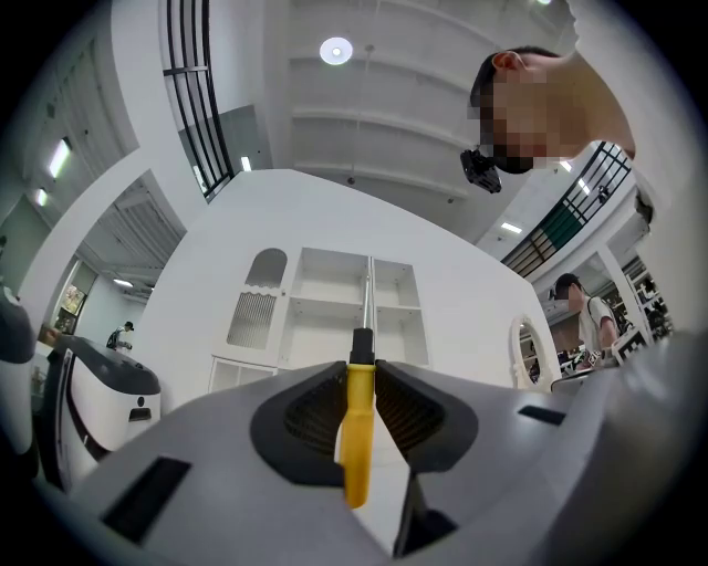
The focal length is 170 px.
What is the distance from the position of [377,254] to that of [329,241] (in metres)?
0.412

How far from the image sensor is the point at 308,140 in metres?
3.510

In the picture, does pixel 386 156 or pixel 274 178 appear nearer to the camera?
pixel 274 178

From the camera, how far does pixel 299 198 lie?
161.4cm

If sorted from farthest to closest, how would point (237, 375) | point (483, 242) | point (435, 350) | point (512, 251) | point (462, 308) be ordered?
1. point (483, 242)
2. point (512, 251)
3. point (462, 308)
4. point (435, 350)
5. point (237, 375)

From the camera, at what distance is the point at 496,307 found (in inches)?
49.59

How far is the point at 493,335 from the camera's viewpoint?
1105 mm

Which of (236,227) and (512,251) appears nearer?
(236,227)

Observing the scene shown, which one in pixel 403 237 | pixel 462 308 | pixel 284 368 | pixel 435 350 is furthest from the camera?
pixel 403 237

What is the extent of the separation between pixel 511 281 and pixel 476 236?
4.299 meters

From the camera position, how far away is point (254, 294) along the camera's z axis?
0.699 m

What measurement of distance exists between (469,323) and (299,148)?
527.2 centimetres

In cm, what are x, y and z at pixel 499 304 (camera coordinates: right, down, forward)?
(132.9, 21.5, 128.8)

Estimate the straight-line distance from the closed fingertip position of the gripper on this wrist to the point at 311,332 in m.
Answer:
0.881

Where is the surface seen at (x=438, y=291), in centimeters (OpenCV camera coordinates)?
(63.4, 7.6, 123.7)

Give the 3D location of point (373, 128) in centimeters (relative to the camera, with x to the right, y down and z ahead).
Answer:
(38.6, -384.3, 330.9)

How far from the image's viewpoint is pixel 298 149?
3688 mm

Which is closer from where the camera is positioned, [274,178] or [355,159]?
[274,178]

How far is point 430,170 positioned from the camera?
4.177 meters

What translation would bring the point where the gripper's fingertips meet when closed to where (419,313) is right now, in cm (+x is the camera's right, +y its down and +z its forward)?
(33.0, 12.0, 76.2)

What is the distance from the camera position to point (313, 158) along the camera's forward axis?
392.8 cm

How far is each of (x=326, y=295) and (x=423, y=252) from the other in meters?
0.951

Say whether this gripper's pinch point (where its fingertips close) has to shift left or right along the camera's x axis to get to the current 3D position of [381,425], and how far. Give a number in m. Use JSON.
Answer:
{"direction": "right", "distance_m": 0.117}

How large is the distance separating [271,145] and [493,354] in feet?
15.304

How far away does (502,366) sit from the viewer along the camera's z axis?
0.972 meters

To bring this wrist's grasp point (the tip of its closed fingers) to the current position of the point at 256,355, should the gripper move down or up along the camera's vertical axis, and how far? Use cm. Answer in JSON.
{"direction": "down", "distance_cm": 24.1}

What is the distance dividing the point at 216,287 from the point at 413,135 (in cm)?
515.5
